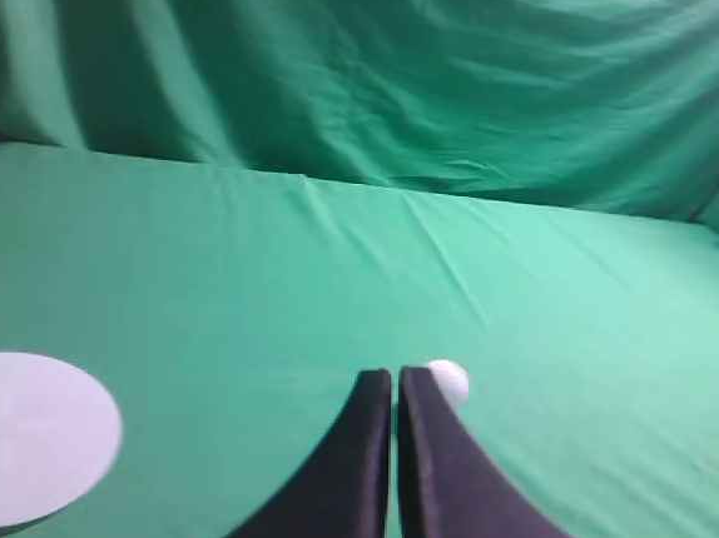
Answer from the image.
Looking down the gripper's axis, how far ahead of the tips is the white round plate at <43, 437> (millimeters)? about 177 millimeters
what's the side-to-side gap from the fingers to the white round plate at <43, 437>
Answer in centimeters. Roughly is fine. 19 centimeters left
